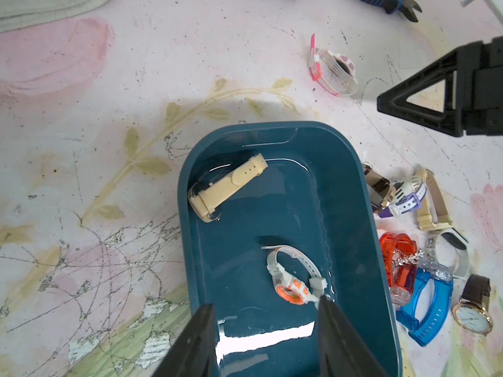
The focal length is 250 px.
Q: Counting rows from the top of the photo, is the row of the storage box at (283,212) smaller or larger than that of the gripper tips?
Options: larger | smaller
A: smaller
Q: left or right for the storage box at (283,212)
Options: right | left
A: right
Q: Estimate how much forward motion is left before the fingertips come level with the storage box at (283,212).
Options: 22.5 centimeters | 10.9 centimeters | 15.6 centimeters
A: 15.6 centimeters
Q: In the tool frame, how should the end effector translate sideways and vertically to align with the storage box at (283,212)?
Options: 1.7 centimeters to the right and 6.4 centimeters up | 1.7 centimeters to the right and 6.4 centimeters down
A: 1.7 centimeters to the right and 6.4 centimeters down
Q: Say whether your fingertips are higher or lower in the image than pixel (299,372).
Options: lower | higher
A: higher
